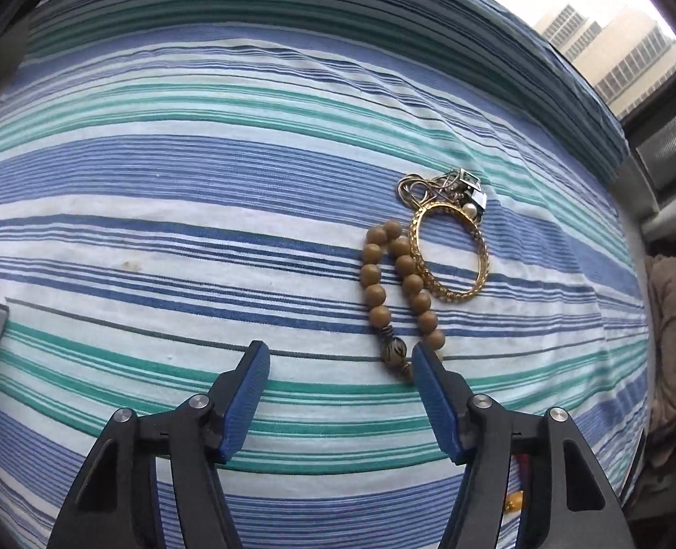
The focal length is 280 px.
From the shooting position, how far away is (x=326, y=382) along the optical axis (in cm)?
12.5

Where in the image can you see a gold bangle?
[450, 251]

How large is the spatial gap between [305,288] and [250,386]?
0.194 feet

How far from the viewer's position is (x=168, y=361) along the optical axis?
0.108 meters

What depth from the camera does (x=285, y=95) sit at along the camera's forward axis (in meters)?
0.177

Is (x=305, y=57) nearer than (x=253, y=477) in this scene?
No

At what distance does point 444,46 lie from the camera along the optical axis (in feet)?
0.798

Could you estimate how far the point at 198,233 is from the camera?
0.427 ft

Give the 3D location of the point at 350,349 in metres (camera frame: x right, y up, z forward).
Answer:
(0.006, -0.037, 0.134)

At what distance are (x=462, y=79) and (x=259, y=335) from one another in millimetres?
382

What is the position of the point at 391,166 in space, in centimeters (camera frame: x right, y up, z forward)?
(3.7, 7.5, 18.0)

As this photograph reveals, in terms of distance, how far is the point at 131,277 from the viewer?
113 millimetres

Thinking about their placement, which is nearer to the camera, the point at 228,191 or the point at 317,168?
the point at 228,191

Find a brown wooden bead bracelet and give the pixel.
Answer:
(398, 283)

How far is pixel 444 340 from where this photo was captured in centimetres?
14.3

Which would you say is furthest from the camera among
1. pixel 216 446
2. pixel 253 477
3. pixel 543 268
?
pixel 543 268

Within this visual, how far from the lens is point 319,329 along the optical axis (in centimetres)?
13.3

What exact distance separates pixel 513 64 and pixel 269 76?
13.06 inches

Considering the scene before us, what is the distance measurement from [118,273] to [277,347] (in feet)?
0.304
